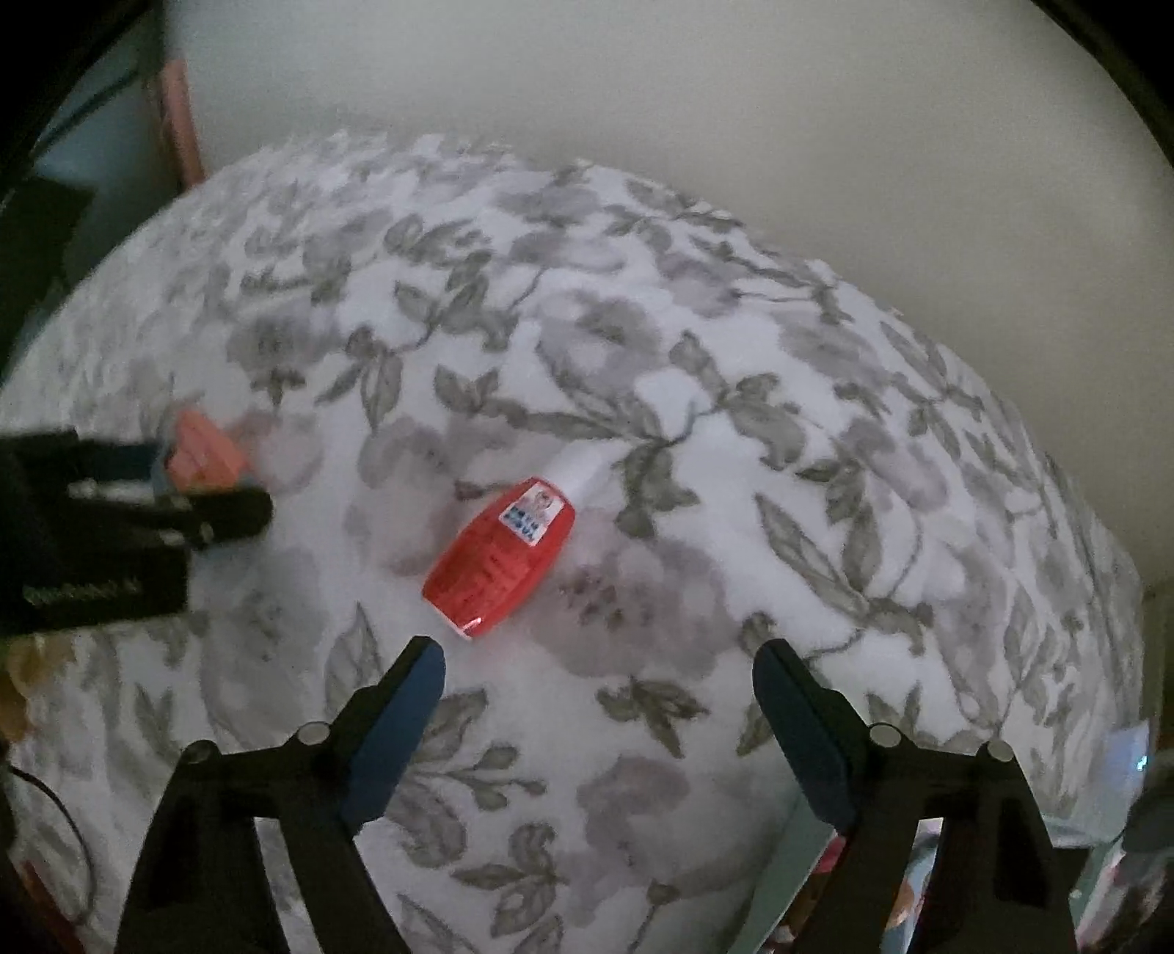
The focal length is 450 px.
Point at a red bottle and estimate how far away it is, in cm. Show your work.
Pixel: (499, 558)
Edges: (489, 505), (553, 561)
Span in pixels = sqrt((553 - 489)**2 + (561 - 505)**2) = 85 px
True span ~ 2.5 cm
Distance from the camera = focal length * true span / span in pixels = 450 * 2.5 / 85 = 13.2 cm
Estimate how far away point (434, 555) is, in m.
0.14
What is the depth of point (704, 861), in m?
0.11
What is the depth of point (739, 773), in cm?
12.3
